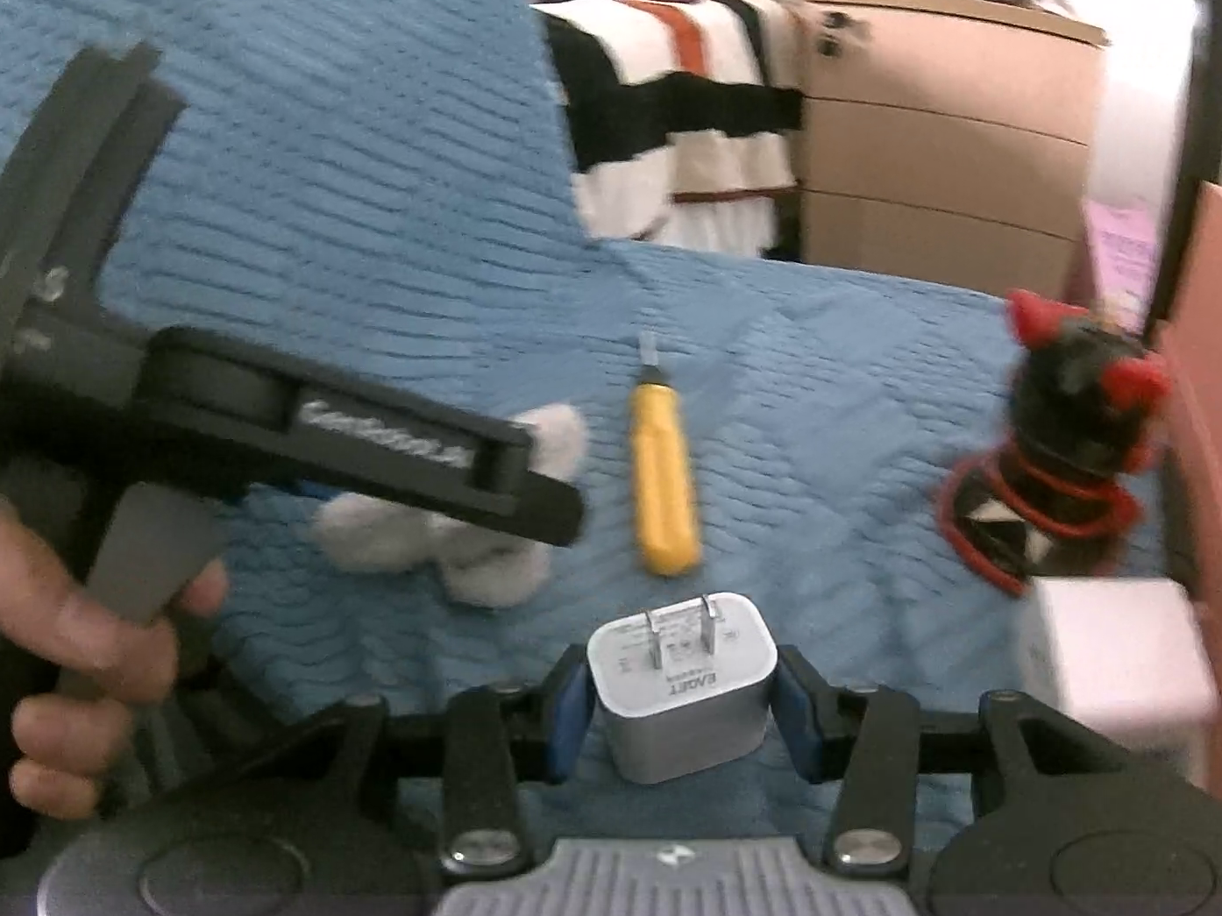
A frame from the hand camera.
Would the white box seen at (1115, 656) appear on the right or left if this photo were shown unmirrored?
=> right
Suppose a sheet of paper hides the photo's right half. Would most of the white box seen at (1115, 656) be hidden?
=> yes
